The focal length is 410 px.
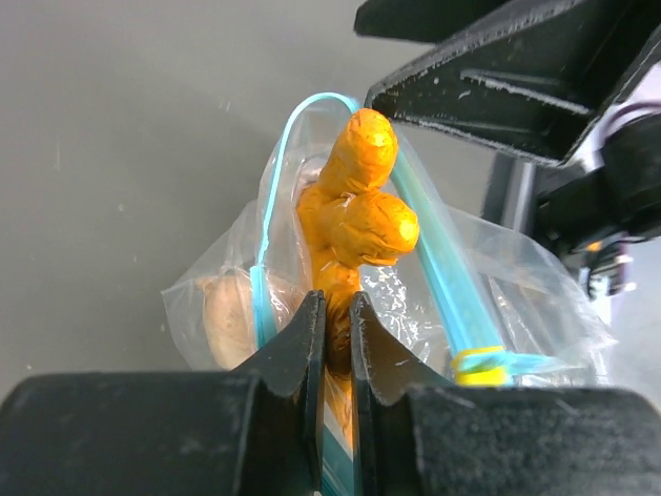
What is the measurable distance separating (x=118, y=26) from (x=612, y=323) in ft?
1.69

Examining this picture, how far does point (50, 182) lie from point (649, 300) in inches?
22.65

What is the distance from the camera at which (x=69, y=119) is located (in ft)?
0.85

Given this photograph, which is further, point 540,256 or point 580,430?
point 540,256

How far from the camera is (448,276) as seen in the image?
0.13 metres

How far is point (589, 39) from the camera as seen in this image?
0.14 meters

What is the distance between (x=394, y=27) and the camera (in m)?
0.20

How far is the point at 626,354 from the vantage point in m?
0.41

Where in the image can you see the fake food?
(356, 202)

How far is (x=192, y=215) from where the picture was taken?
27.3 cm

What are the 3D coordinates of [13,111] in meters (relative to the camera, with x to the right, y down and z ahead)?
(-0.192, -0.082, 0.248)

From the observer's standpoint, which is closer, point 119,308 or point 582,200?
point 119,308

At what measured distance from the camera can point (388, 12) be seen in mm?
197

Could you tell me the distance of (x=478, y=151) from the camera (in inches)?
16.25

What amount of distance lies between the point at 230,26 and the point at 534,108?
274 mm

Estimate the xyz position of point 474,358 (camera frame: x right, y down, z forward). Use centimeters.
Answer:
(4.1, 3.2, 11.7)

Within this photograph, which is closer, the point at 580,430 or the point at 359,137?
the point at 580,430

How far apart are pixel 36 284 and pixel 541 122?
26.2 centimetres
